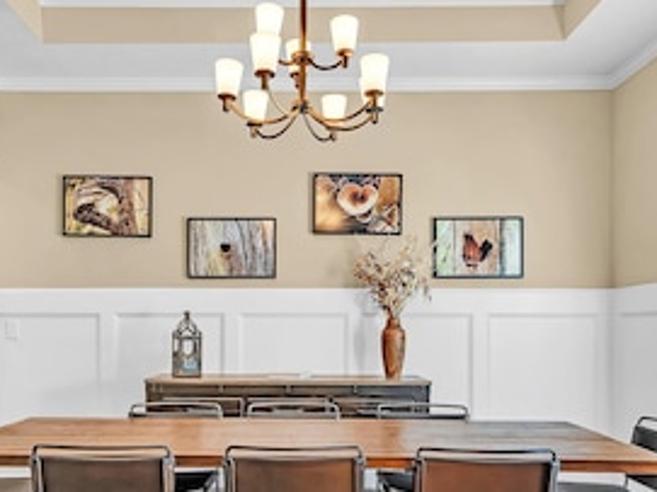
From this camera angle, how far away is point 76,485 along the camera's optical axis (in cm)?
253

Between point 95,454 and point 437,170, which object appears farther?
point 437,170

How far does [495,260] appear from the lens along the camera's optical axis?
5.42m

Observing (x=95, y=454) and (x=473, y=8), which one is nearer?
(x=95, y=454)

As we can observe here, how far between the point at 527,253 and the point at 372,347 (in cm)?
126

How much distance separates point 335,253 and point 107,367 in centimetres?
178

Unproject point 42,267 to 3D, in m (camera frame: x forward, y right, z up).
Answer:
(5.42, -2.01, -0.16)

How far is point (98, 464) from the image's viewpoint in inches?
99.3

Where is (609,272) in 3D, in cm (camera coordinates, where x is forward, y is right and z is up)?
(541, 194, -20)

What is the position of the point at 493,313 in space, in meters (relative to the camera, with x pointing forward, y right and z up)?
(5.38, 1.14, -0.48)

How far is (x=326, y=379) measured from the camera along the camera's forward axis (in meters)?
4.81

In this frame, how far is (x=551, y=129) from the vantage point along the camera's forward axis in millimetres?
5512

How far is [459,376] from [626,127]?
1989 millimetres

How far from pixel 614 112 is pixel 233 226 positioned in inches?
108

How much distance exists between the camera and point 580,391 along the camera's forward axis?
531cm

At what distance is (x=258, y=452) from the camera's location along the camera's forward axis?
2509mm

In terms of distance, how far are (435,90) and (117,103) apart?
2215mm

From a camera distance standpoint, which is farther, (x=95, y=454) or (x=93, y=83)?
(x=93, y=83)

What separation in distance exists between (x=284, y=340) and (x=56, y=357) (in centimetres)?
160

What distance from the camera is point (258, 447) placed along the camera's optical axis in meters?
2.59

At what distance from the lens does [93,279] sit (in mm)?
5407
